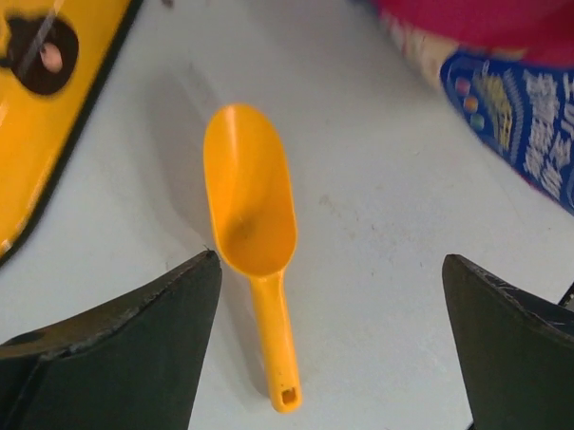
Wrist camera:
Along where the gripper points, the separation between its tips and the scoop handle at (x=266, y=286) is 65 millimeters.
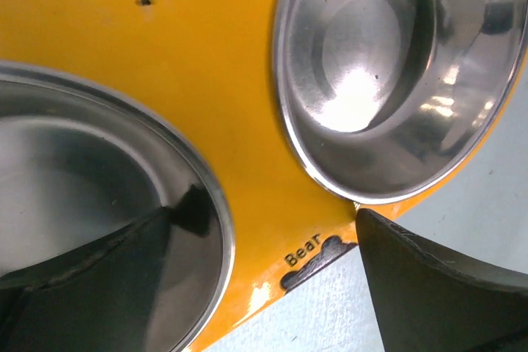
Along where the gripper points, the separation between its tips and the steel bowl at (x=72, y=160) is 8 millimeters.
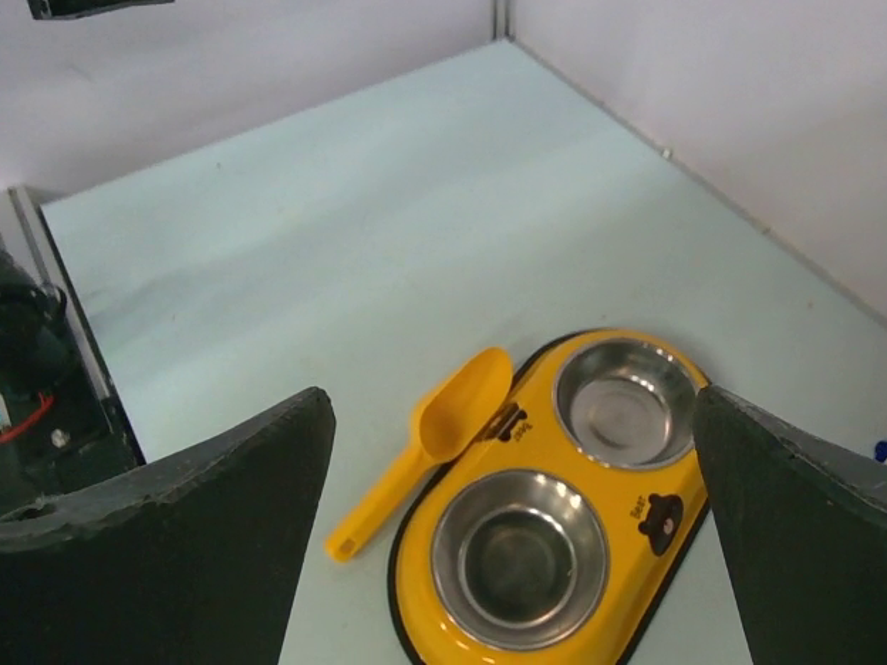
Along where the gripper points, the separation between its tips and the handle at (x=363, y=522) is 113 millimeters.
